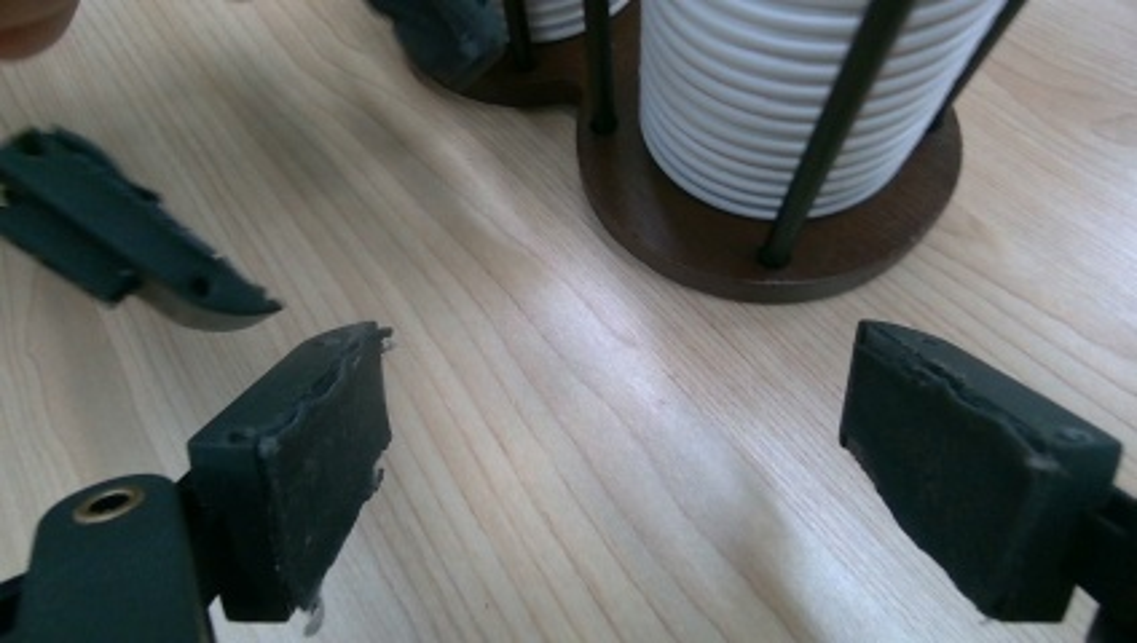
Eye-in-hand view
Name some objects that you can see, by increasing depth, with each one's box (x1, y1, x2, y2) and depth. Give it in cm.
1. white plastic cup stack: [641, 0, 1003, 220]; 12.5 cm
2. dark wooden cup holder: [464, 0, 963, 303]; 15.5 cm

